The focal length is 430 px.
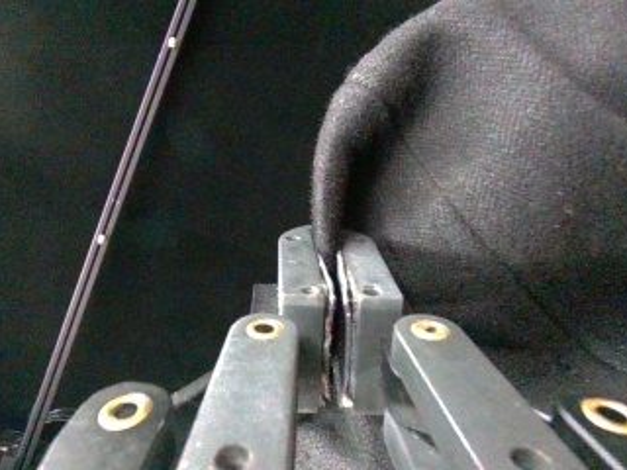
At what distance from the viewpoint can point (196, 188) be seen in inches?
43.72

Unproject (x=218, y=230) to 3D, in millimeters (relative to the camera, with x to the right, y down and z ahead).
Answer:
(-262, -14, 1158)

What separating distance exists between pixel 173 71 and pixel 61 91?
26.2cm

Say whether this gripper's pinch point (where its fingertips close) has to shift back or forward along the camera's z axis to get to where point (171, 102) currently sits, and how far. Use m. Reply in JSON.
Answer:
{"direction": "forward", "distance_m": 0.925}

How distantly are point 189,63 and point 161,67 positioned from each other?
6.9 cm

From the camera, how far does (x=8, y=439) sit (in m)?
1.115

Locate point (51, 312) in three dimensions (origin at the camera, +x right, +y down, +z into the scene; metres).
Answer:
(-0.688, 0.204, 1.072)

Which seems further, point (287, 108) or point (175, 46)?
point (287, 108)

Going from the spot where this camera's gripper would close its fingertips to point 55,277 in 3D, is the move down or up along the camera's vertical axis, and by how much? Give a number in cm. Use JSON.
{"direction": "down", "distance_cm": 10.2}

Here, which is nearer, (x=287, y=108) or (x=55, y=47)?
(x=55, y=47)

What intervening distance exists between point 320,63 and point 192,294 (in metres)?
0.721

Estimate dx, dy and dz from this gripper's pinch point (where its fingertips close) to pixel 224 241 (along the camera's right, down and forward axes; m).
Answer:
(-0.250, 0.013, 1.058)

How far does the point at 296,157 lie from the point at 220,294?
444 mm

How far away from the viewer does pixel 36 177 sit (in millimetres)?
982

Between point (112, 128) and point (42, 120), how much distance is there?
15.7 centimetres

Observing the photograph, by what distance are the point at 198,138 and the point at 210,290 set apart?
16.72 inches

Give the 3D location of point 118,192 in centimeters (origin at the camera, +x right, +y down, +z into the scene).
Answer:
(-48.6, -10.5, 102.9)

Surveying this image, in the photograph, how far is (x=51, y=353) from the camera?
3.612ft

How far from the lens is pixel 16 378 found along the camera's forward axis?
42.99 inches

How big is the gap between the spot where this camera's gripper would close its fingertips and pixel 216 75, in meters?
1.057

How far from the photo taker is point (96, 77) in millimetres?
969

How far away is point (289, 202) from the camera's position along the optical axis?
1.197 meters

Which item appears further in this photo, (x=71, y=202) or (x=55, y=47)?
(x=71, y=202)

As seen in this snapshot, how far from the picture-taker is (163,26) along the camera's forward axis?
3.243 feet

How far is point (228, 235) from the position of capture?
1169 millimetres

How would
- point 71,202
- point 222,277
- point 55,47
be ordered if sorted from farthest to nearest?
1. point 222,277
2. point 71,202
3. point 55,47

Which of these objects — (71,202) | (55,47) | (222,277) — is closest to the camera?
(55,47)
